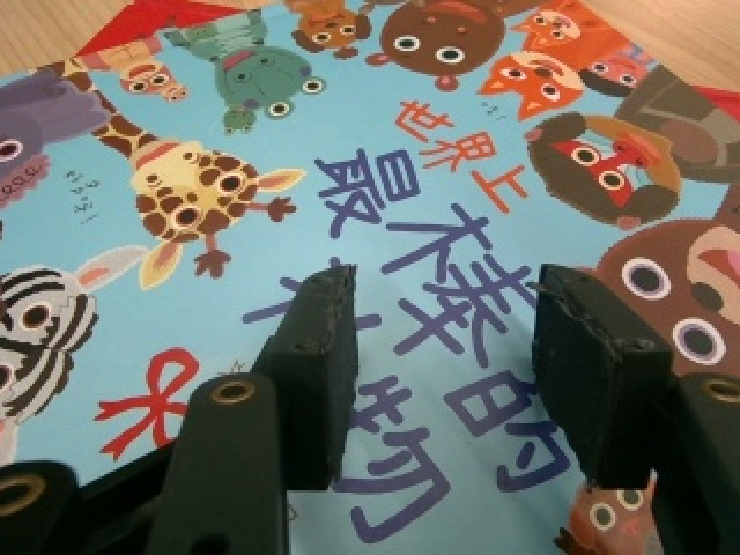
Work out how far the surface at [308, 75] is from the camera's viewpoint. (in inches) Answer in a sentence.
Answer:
It's roughly 6.5 inches from the lens.
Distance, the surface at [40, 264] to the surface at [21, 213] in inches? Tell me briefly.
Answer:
About 0.8 inches.
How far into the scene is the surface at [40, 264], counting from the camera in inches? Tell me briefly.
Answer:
Close to 5.2 inches.
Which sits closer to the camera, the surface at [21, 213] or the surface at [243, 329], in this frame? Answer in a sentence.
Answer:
That would be the surface at [243, 329].
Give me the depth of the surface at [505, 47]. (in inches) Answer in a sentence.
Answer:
That's 6.7 inches.
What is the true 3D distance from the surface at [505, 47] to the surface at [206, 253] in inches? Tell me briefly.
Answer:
Around 4.7 inches, point to point.
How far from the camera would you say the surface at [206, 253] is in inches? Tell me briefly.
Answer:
Roughly 5.1 inches from the viewpoint.
